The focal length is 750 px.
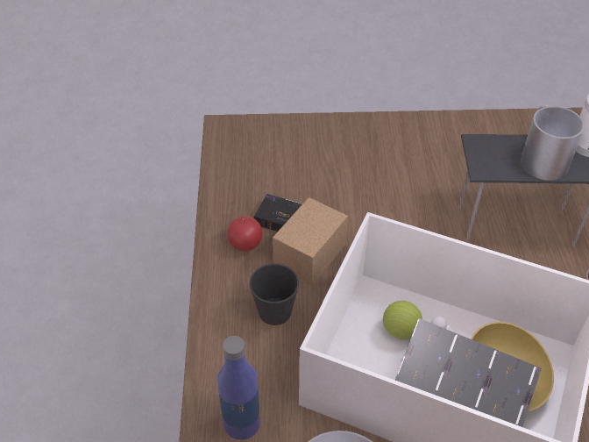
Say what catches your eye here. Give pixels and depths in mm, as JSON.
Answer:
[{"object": "book", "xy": [468, 373], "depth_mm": 1175}, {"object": "mug", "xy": [550, 149], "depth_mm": 1275}, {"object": "box", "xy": [310, 239], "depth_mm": 1369}, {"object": "bottle", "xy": [238, 391], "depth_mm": 1092}]

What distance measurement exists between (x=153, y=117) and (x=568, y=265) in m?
1.75

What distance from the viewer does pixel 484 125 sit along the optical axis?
5.607ft

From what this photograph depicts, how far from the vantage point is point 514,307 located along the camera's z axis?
51.54 inches

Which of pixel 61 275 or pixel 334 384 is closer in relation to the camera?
pixel 334 384

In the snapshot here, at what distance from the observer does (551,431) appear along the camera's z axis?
1.21 metres

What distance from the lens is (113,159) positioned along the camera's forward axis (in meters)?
2.62

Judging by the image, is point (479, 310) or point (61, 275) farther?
point (61, 275)

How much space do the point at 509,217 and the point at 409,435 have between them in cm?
55.4

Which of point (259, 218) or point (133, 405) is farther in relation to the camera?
point (133, 405)

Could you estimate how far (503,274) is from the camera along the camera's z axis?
4.144 ft

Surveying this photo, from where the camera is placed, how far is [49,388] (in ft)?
6.63

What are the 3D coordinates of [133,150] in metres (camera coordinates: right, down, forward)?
(-0.569, -0.250, 2.652)

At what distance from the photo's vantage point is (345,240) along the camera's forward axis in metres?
1.46

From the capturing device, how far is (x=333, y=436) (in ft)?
3.88

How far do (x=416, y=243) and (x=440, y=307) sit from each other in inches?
5.92

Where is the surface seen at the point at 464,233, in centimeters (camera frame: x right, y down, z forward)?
(33.5, 2.5, 149.2)

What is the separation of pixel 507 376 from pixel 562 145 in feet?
1.30
